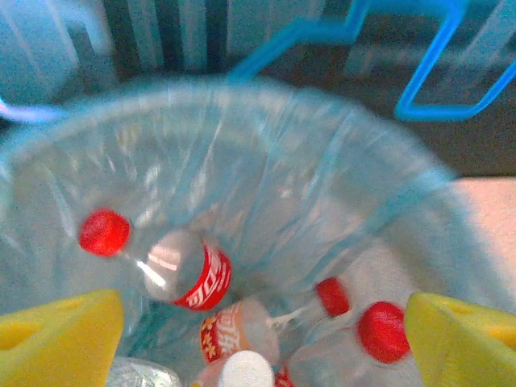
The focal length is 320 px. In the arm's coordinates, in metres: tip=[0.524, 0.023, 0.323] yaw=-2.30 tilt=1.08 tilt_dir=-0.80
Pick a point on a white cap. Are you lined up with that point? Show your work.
White cap: at (246, 370)
Where the gripper would land, going straight down: (239, 356)
Offset right in the image: about 0.004 m
Offset up in the image: about -0.007 m
Image right, in the arm's axes = (cos(yaw), sin(yaw)) = (cos(-2.30), sin(-2.30)) = (-0.666, -0.746)
Image up, in the arm's axes = (-sin(yaw), cos(yaw)) = (0.746, -0.666)
Move = offset right * image right + offset up * image up = 0.004 * (-0.666, -0.746) + (-0.007) * (0.746, -0.666) = (-0.008, 0.002) m
New position = tip + move = (0.524, 0.023) + (-0.008, 0.002) = (0.516, 0.025) m
Distance to move = sqrt((-0.008)^2 + 0.002^2) = 0.008 m
Lined up (within 0.02 m)? 0.008 < 0.02, so yes
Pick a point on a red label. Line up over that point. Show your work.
Red label: at (212, 285)
Where the gripper would land, going straight down: (239, 356)
Offset right in the image: about -0.022 m
Offset up in the image: about 0.062 m
Image right, in the arm's axes = (cos(yaw), sin(yaw)) = (cos(-2.30), sin(-2.30)) = (-0.666, -0.746)
Image up, in the arm's axes = (-sin(yaw), cos(yaw)) = (0.746, -0.666)
Move = offset right * image right + offset up * image up = -0.022 * (-0.666, -0.746) + 0.062 * (0.746, -0.666) = (0.061, -0.025) m
New position = tip + move = (0.524, 0.023) + (0.061, -0.025) = (0.585, -0.002) m
Distance to move = sqrt(0.061^2 + (-0.025)^2) = 0.066 m
Lined up already (within 0.02 m)? 0.066 >= 0.02, so no
